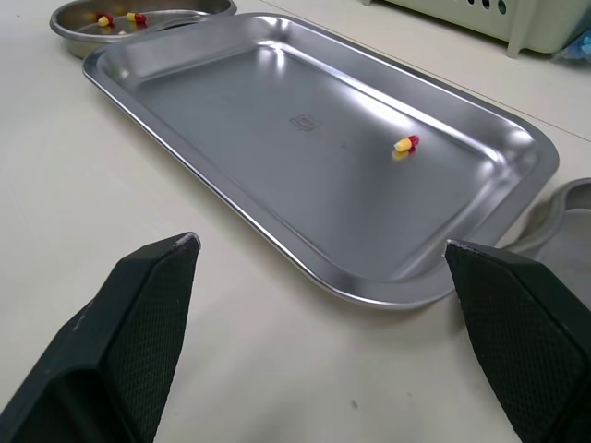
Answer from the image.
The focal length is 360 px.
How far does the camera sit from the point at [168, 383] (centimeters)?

7.6 cm

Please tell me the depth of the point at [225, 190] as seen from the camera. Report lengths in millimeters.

184 mm

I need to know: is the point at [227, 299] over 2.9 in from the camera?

yes

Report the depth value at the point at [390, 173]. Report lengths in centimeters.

24.1 cm

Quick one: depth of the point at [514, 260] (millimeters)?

78 mm

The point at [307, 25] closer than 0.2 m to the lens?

no

